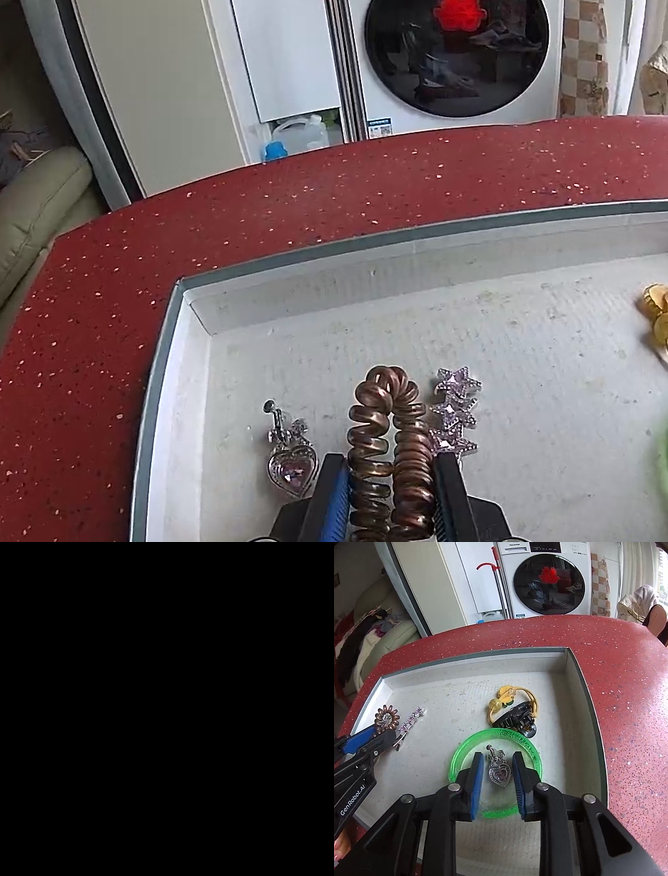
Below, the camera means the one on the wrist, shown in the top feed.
**Can you tell me whether the washing machine @ [459, 9] or the star hair clip @ [455, 412] is closer to the camera?**
Pretty sure it's the star hair clip.

**Can you tell me whether pixel [595, 213] or the silver heart pendant @ [291, 469] is closer to the camera?**
Pretty sure it's the silver heart pendant @ [291, 469].

**Can you tell me whether the grey tray @ [461, 231] or pixel [476, 171] is closer to the camera?**
Pretty sure it's the grey tray @ [461, 231].

**Can you tell me whether pixel [187, 353] or pixel [194, 72] is closer to the camera?**
Pretty sure it's pixel [187, 353].

**Can you tell me whether pixel [229, 310] or pixel [607, 194] is closer to the camera?**
Pretty sure it's pixel [229, 310].

**how far apart the star hair clip @ [455, 412] and the washing machine @ [459, 9]
Answer in cm.**
It's about 113.0 cm.

**what is distance of pixel [178, 405] to the camera
Answer in cm.**
Roughly 15.5 cm.

